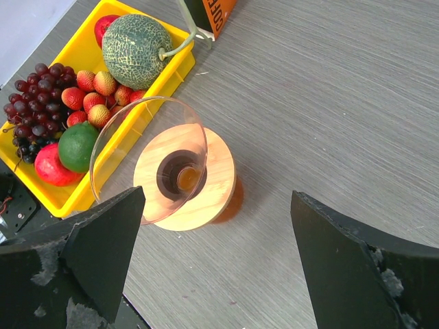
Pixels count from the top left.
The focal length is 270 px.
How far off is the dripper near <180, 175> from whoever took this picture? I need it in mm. 304 mm.
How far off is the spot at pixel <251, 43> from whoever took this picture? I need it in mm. 485 mm.
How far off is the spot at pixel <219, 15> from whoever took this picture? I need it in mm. 478 mm.
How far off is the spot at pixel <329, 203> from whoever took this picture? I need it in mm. 379 mm.
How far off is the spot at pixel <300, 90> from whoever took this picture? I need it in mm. 436 mm.
